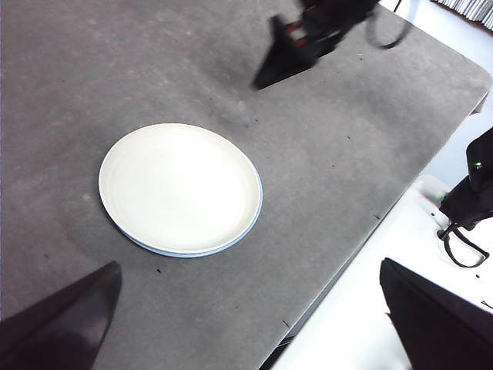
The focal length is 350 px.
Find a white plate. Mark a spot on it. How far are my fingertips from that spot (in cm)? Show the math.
Where the fingertips would meet: at (255, 269), depth ≈ 12.3 cm
White plate: at (180, 189), depth ≈ 47.4 cm
Ahead = object depth - fingertip depth = 47.4 - 12.3 = 35.1 cm
Right of the fingertips ≈ -9.8 cm
Down from the fingertips ≈ -2.4 cm
Distance = √(ahead² + right² + down²) = √(35.1² + (-9.8)² + (-2.4)²) = 36.5 cm
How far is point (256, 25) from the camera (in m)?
0.764
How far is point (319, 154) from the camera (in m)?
0.573
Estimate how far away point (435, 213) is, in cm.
54.1
